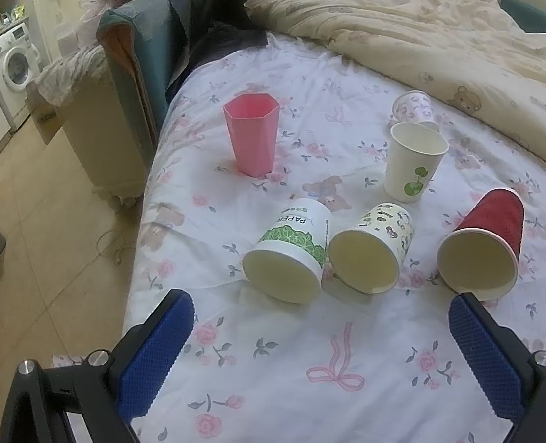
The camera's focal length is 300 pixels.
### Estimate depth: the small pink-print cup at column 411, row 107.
Roughly 399 millimetres.

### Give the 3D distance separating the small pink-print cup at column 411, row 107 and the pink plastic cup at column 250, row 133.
Roughly 252 millimetres.

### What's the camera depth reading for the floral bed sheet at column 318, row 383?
Roughly 221 millimetres.

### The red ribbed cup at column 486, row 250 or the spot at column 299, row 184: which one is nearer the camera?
The red ribbed cup at column 486, row 250.

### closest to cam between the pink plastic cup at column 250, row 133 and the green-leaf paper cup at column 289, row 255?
The green-leaf paper cup.

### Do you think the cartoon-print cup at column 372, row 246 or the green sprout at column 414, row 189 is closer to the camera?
The cartoon-print cup.

